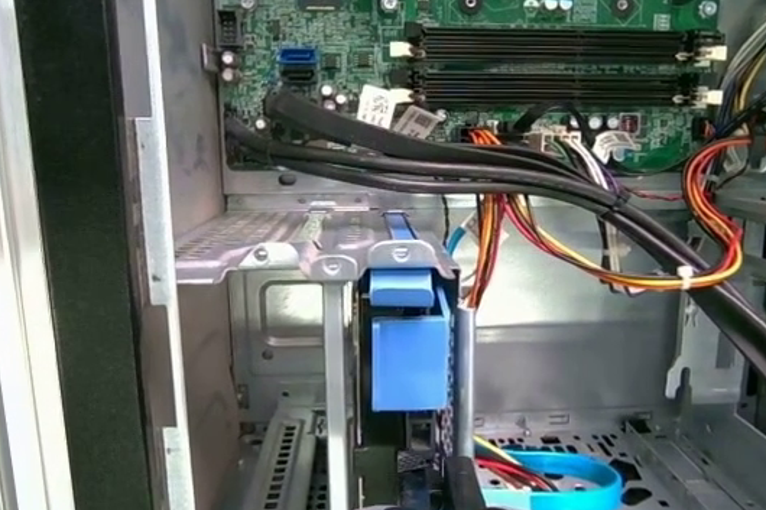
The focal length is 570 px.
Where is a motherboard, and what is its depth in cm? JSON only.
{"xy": [473, 7], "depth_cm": 27.5}
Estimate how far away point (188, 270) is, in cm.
15.4
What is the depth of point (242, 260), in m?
0.150
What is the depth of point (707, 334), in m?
0.269
